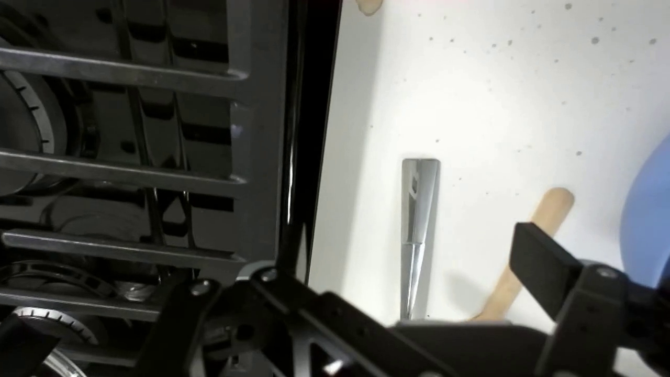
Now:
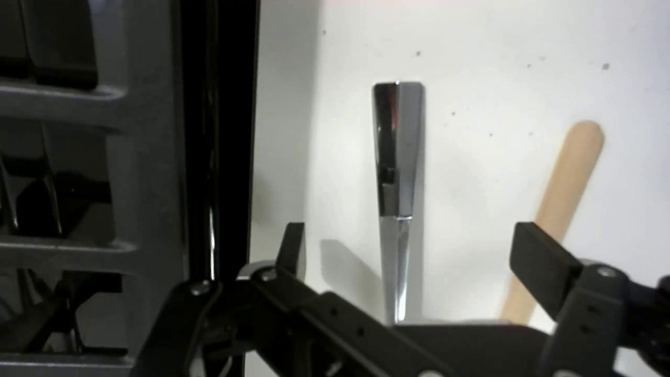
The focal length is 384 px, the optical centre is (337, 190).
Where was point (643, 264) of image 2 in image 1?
hidden
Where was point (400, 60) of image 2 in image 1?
[423, 145]
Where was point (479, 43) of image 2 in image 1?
[482, 136]
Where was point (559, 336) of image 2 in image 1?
on the gripper
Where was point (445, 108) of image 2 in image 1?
[454, 175]
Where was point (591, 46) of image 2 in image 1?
[567, 139]
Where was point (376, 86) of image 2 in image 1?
[404, 160]
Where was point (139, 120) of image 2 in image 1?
[253, 200]
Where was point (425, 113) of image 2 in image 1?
[439, 178]
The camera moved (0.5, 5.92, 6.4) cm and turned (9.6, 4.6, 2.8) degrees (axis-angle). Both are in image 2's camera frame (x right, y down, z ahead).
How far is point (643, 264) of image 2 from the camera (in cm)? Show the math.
Match in image 1: hidden, so can't triangulate
Depth ≈ 18.8 cm
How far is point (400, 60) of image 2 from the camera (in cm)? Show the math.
Match in image 1: (423, 145)
Lens distortion: small
With the camera's turn undone = (423, 145) rotated by (-9.6, -4.6, -2.8) degrees = (390, 206)
Parallax in y = 206 - 60 = 146 px
Pixels from centre = 206 - 190 = 16 px
Depth = (focal length * move down - pixels from centre * move ahead) / parallax = (384 * 5.92 - 16 * 6.4) / 146 = (2273.28 - 102.4) / 146 = 2170.88 / 146 = 14.9 cm
